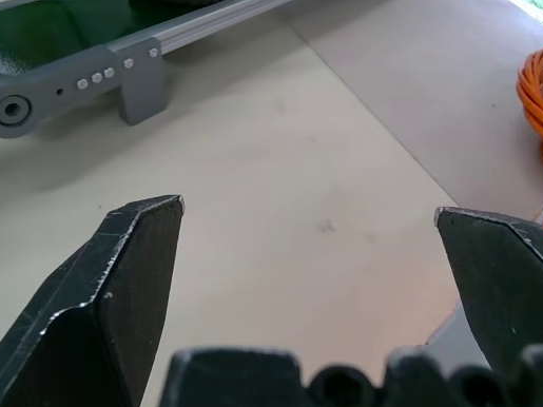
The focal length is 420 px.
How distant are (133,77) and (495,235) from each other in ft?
0.910

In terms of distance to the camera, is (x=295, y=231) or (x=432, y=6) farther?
(x=432, y=6)

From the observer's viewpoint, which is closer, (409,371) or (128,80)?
(409,371)

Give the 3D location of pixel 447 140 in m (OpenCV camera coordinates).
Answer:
(0.157, -0.056, 0.365)

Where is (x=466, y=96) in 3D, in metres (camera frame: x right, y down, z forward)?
(0.200, -0.110, 0.417)

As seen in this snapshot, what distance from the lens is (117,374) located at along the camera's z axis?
6.5cm

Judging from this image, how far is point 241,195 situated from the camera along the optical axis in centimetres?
29.7

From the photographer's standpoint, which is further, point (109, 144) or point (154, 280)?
point (109, 144)

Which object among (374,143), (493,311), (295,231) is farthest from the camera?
(374,143)

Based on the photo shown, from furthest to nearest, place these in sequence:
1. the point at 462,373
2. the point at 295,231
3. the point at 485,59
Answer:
the point at 485,59
the point at 295,231
the point at 462,373

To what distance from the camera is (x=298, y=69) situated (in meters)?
0.415

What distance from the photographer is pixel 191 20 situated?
1.052ft

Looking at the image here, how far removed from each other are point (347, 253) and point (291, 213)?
0.048m

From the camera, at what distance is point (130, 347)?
68mm

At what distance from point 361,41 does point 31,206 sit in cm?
37.6

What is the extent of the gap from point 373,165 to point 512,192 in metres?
0.113

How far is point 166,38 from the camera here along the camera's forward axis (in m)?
0.308

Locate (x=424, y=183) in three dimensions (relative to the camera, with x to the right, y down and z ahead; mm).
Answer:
(121, -16, 326)

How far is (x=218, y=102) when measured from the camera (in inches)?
14.25

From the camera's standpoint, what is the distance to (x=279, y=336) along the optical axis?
230 millimetres

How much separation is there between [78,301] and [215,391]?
2.5cm

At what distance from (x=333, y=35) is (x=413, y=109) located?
0.144 m

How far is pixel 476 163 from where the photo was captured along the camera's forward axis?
1.139 ft
